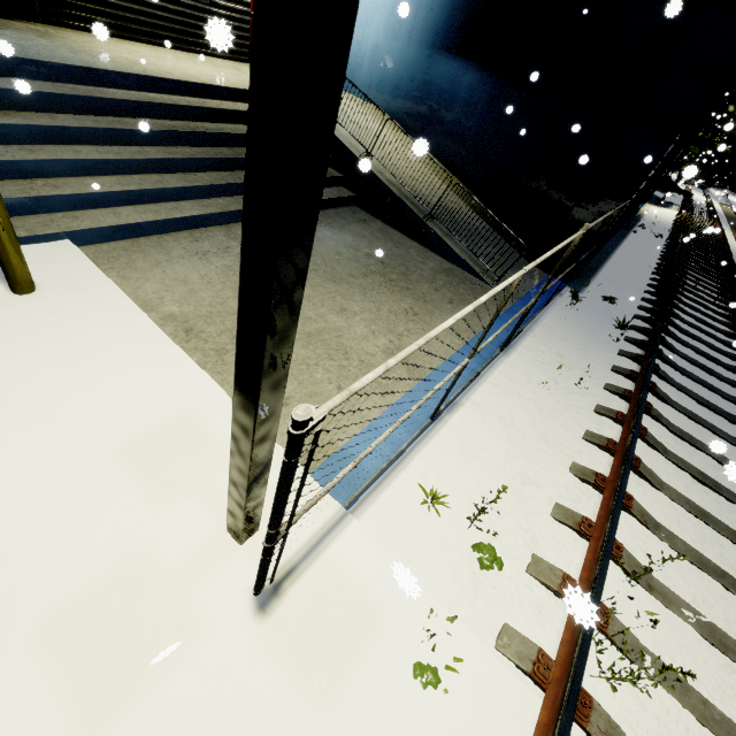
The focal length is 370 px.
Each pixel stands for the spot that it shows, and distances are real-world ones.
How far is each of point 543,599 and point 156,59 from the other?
1108 cm

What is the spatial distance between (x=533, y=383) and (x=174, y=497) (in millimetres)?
4997

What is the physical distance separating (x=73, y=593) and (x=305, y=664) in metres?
1.54

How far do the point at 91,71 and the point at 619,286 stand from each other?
40.9ft

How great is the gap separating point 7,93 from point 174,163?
206 cm

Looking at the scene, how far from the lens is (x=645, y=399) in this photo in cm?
554

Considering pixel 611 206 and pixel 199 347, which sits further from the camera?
pixel 611 206

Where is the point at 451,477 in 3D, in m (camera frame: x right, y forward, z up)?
(0.90, 3.97, -1.18)

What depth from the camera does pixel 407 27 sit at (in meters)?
9.89

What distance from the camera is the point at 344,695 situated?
2.35 meters

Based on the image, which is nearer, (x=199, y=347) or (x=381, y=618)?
(x=381, y=618)

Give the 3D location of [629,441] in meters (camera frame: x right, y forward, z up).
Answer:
(3.37, 4.75, -0.94)

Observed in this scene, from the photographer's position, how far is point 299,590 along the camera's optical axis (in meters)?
2.68

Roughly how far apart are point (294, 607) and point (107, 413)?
2291 millimetres

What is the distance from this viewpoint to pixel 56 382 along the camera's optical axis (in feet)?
10.9

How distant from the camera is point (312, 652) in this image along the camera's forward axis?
245 centimetres

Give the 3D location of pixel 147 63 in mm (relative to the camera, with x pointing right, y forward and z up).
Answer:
(-4219, 7051, 5828)

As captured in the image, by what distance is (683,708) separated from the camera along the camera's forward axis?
2879 millimetres

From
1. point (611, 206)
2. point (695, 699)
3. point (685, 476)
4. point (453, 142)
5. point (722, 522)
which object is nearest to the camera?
point (695, 699)

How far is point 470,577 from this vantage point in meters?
3.26

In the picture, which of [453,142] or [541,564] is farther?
[453,142]

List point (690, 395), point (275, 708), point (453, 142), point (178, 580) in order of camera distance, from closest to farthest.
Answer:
point (275, 708) < point (178, 580) < point (690, 395) < point (453, 142)

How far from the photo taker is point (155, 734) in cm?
201
